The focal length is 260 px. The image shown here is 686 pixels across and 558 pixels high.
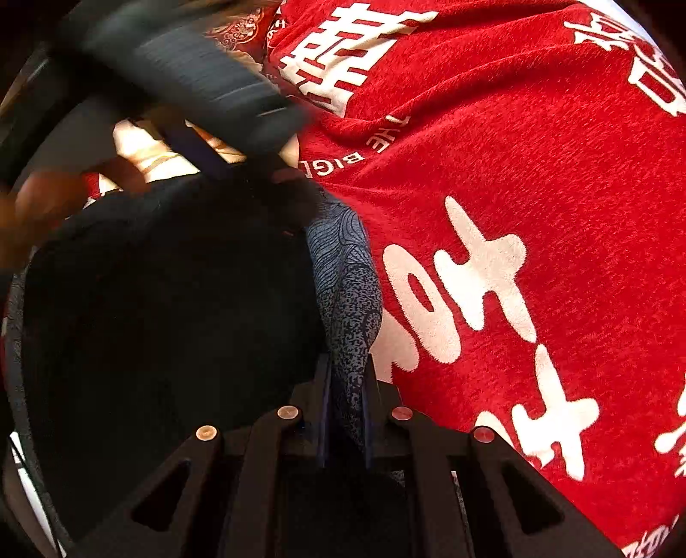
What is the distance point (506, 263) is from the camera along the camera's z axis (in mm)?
231

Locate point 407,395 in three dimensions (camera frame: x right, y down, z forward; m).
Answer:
(0.047, 0.076, 0.184)

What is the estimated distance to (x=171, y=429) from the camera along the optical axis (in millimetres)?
100

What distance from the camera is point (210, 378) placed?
10.9 centimetres

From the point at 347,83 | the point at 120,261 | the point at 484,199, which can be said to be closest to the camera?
the point at 120,261

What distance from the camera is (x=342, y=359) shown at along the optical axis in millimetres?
108

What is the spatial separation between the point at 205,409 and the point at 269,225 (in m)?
0.138

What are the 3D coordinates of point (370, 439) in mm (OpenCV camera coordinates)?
(7, 41, 66)

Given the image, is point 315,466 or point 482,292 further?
point 482,292

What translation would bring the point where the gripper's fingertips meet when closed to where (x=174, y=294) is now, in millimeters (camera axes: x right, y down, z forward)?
(-103, -36, 5)

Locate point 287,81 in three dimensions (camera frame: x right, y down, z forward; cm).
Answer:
(-13.9, -50.6, 47.1)

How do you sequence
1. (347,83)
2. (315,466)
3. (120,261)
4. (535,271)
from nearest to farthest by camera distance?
(315,466)
(120,261)
(535,271)
(347,83)

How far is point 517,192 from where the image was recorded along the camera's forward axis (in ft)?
0.697

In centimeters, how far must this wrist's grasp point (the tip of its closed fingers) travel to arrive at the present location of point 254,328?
5.4

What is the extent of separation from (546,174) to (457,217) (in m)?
0.115

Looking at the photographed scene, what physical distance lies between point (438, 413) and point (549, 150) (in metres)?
0.277

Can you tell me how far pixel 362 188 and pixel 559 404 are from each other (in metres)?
0.355

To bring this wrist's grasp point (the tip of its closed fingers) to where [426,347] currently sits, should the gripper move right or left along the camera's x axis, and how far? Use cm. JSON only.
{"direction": "right", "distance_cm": 6.9}

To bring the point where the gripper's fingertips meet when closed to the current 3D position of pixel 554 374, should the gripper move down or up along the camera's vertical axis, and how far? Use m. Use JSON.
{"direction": "down", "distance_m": 0.044}

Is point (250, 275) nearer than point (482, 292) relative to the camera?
Yes

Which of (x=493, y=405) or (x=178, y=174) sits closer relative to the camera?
(x=493, y=405)

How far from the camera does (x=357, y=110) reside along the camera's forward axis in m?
0.377

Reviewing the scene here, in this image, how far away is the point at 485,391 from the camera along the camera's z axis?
0.214m

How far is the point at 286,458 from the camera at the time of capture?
0.060 metres

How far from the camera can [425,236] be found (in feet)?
0.983

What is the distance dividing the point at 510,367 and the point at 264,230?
0.263 m

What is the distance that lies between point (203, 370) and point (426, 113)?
0.363 meters
